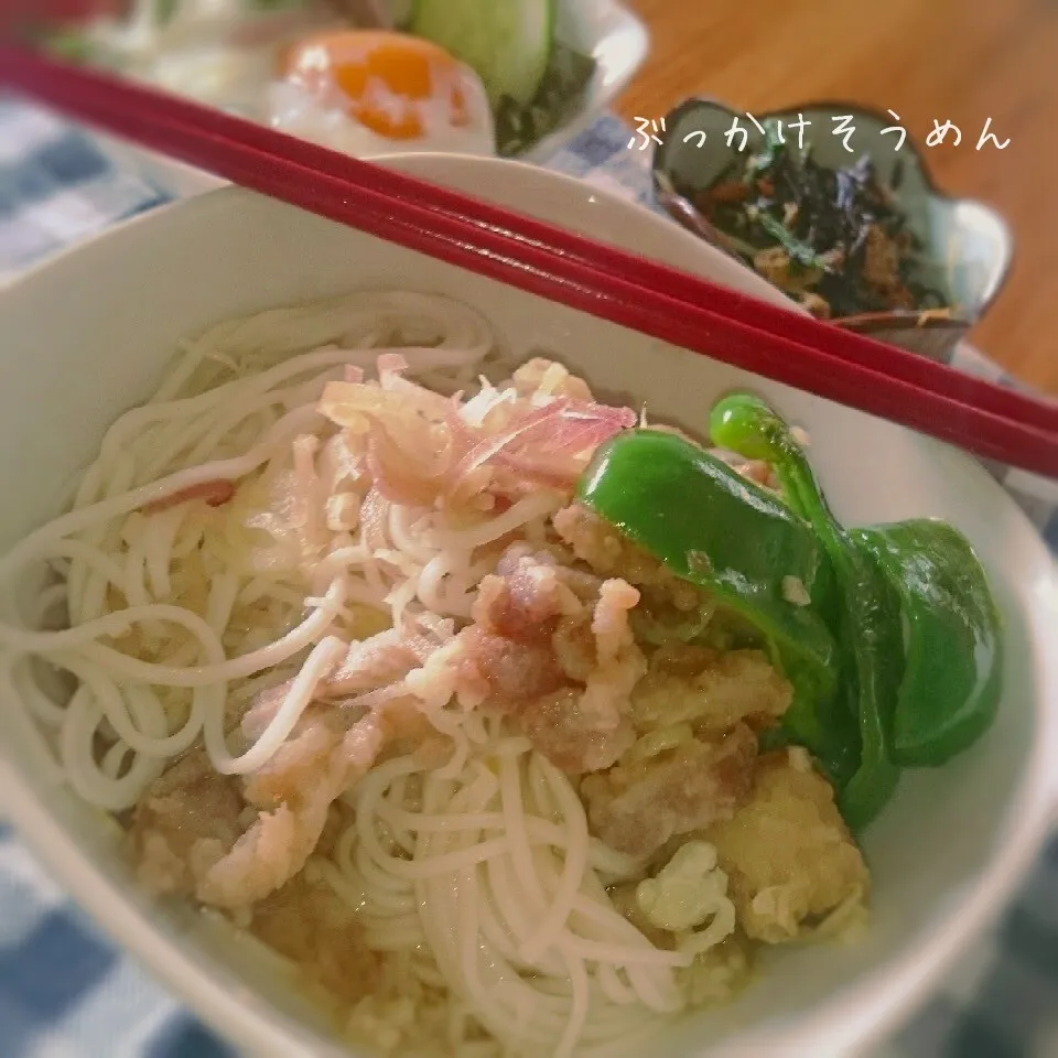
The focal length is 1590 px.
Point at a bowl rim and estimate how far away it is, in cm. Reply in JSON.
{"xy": [872, 115], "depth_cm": 39.4}
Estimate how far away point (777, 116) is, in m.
0.388
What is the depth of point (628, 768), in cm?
24.3
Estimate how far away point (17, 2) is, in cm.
19.7
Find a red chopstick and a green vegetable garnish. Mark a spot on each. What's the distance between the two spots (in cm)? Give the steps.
Red chopstick: pixel (628, 267), depth ≈ 26.5 cm
Green vegetable garnish: pixel (819, 598), depth ≈ 24.3 cm
Gap across the image ≈ 6.1 cm
Depth gap = 26.5 - 24.3 = 2.2 cm
Total distance = √(gap across the image² + depth gap²) = √(6.1² + 2.2²) = 6.5 cm
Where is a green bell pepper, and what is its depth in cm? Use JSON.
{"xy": [855, 598], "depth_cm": 24.1}
